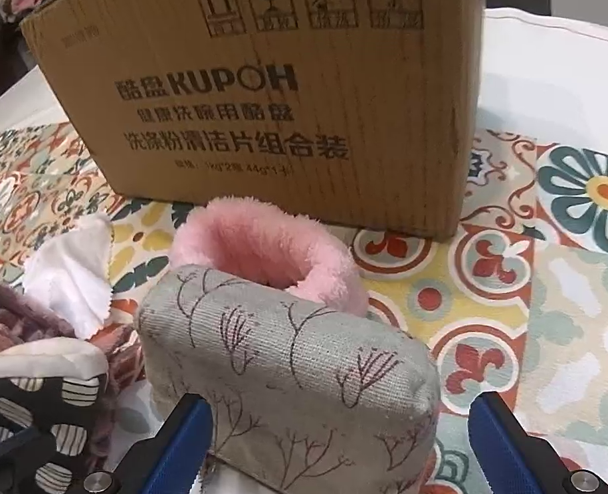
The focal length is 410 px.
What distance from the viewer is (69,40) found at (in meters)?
0.17

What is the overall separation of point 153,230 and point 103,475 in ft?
0.64

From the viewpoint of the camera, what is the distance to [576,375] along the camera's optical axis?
0.444 feet

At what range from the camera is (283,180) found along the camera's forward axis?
0.654 feet

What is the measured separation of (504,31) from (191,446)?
45.4 centimetres

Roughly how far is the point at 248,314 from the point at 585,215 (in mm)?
190

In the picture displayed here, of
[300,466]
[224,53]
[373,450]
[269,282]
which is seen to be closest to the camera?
[373,450]

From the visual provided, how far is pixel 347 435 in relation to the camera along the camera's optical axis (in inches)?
3.85

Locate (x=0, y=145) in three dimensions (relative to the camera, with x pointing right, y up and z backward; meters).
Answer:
(-0.464, 0.166, -0.487)

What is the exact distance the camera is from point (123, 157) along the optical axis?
0.23 meters

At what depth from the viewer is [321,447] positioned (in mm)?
109

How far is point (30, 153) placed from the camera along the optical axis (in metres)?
0.41

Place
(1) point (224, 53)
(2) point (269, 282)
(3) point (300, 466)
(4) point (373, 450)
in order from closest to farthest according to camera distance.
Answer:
(4) point (373, 450), (3) point (300, 466), (1) point (224, 53), (2) point (269, 282)

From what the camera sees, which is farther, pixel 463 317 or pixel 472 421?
pixel 463 317

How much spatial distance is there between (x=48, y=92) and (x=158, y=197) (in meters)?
0.53

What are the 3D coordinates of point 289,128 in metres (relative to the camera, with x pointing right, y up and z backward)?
(-0.007, 0.050, -0.169)

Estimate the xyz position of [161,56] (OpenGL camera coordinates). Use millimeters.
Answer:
(-64, 84, -159)

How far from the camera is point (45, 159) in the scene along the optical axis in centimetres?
38.1

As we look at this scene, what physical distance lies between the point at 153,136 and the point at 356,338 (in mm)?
168

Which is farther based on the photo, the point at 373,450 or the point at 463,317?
the point at 463,317

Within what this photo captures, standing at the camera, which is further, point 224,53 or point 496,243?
point 496,243

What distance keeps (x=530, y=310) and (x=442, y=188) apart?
0.07m

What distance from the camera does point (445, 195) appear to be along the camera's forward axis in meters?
0.17
